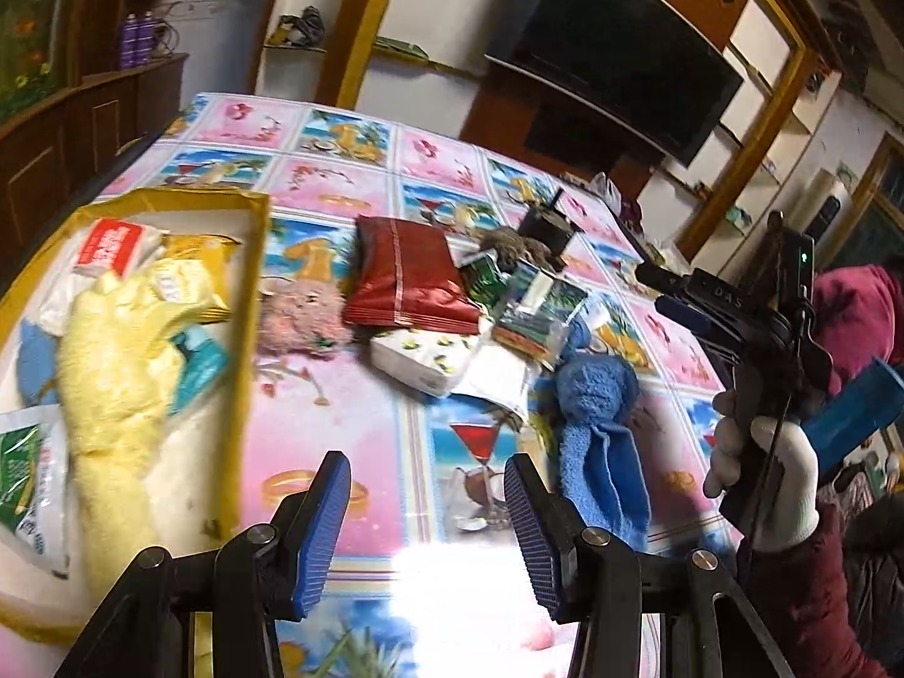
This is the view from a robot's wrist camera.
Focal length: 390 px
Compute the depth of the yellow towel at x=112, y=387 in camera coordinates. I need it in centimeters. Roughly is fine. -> 12 cm
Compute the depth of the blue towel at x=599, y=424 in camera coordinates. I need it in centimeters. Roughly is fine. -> 23 cm
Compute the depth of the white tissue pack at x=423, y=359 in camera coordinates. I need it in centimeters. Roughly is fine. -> 22 cm
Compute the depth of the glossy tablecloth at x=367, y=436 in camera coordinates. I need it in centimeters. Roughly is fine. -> 21 cm
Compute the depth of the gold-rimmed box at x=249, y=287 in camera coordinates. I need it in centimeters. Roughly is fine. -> 20 cm
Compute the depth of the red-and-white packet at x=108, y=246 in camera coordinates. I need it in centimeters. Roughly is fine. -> 18 cm
